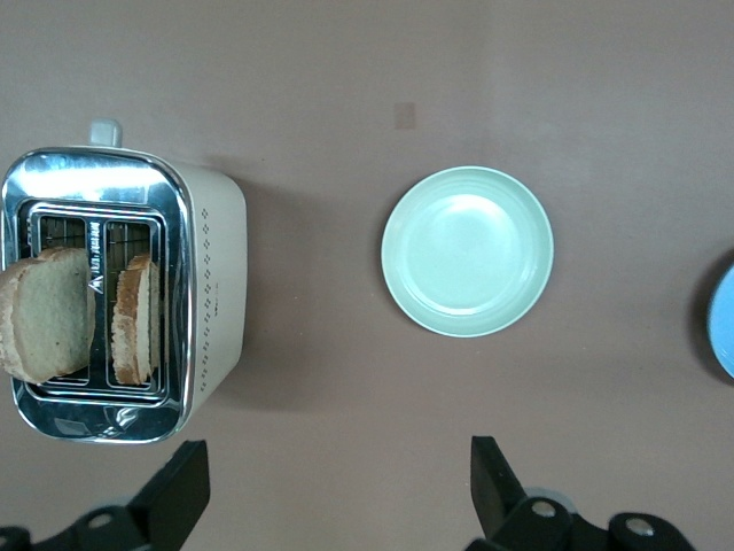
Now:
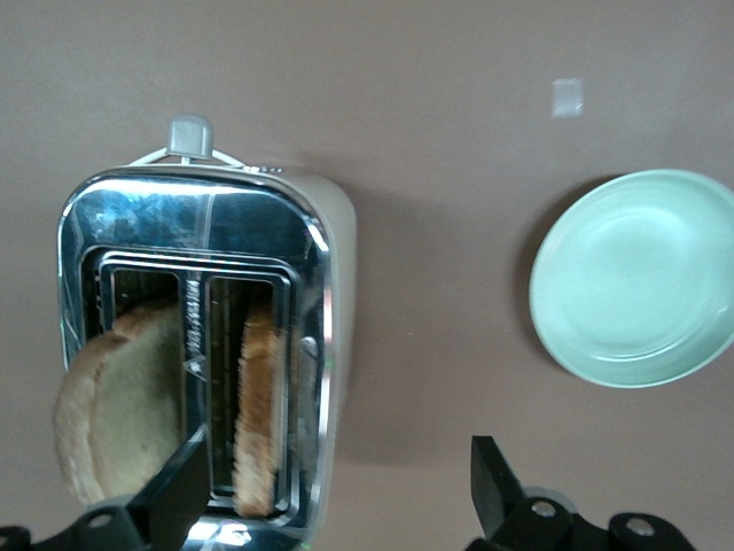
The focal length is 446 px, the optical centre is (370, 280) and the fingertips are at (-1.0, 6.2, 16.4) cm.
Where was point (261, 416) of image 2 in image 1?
[130, 303]
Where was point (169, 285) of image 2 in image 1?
[81, 231]
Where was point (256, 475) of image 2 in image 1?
[127, 346]
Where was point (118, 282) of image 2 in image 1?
[45, 229]
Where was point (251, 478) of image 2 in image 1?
[124, 348]
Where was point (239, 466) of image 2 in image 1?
[114, 338]
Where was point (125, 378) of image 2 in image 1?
[43, 287]
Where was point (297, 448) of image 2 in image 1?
[169, 346]
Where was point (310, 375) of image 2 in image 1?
[176, 290]
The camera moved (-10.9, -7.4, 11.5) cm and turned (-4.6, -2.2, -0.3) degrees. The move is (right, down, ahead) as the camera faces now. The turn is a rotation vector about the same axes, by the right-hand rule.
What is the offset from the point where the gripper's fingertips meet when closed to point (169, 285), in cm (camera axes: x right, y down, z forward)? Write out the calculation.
In image 1: (81, 231)
Lens distortion: small
Without the rotation = (81, 231) rotated by (4.6, 2.2, 0.3) degrees = (102, 195)
Shift in y = 195 - 285 = -90 px
Pixels from centre = 195 - 280 = -85 px
Depth = (focal length * move down - pixels from centre * move ahead) / shift = (446 * (-7.4) - (-85) * 11.5) / (-90) = (-3300.4 - (-977.5)) / (-90) = -2322.9 / (-90) = 25.8 cm
Right of the camera = (x - centre x) * depth / focal length = (169 - 370) * 25.8 / 446 = -11.6 cm
Down from the camera = (y - centre y) * depth / focal length = (285 - 280) * 25.8 / 446 = 0.3 cm
Offset = (right, down, depth) - fingertips = (-11.6, 0.3, 25.8) - (-1.0, 6.2, 16.4) = (-10.6, -5.9, 9.4) cm
Between the fingers? no
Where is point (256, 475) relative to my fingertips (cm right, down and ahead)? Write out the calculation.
In image 1: (127, 346)
Lens distortion: small
Without the rotation = (127, 346) rotated by (4.6, 2.2, 0.3) degrees = (150, 308)
Shift in y = 308 - 475 = -167 px
Pixels from centre = 308 - 280 = 28 px
Depth = (focal length * move down - pixels from centre * move ahead) / shift = (446 * (-7.4) - 28 * 11.5) / (-167) = (-3300.4 - 322) / (-167) = -3622.4 / (-167) = 21.7 cm
Right of the camera = (x - centre x) * depth / focal length = (256 - 370) * 21.7 / 446 = -5.5 cm
Down from the camera = (y - centre y) * depth / focal length = (475 - 280) * 21.7 / 446 = 9.5 cm
Offset = (right, down, depth) - fingertips = (-5.5, 9.5, 21.7) - (-1.0, 6.2, 16.4) = (-4.5, 3.3, 5.3) cm
Between the fingers? no
